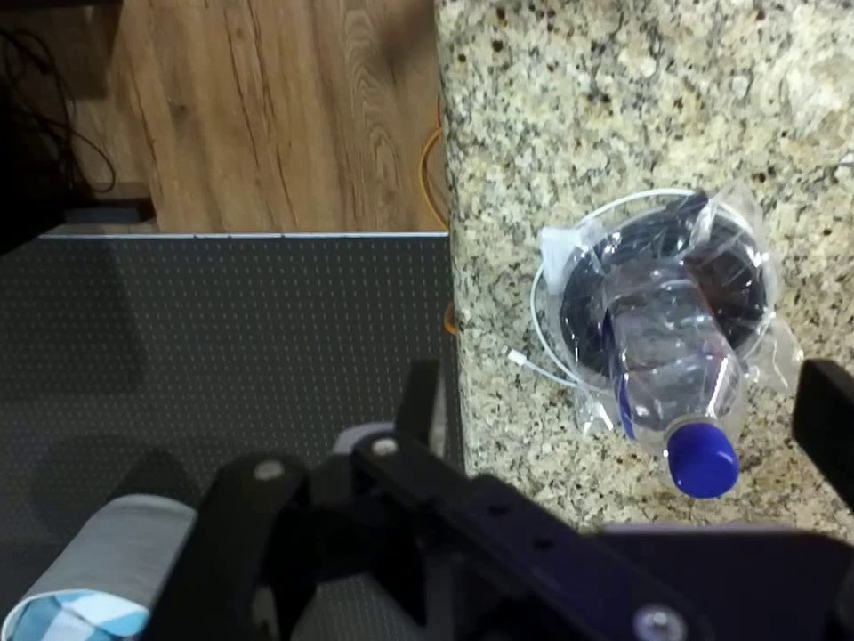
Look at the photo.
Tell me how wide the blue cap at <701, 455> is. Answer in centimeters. Maybe 3.0cm.
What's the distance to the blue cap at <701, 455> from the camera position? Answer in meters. Somewhere near 0.291m.
